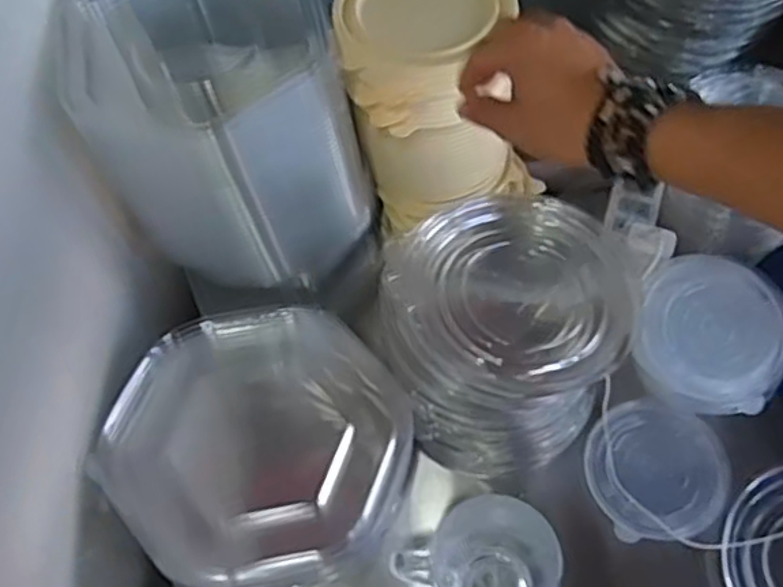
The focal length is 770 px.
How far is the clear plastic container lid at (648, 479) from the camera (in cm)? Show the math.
Edges: (583, 470), (729, 470)
Physical span ≈ 13.8 cm
Apparent span = 729 − 583 = 146 px
Depth = focal length × physical span / apparent span = 770 × 13.8 / 146 = 72.8 cm
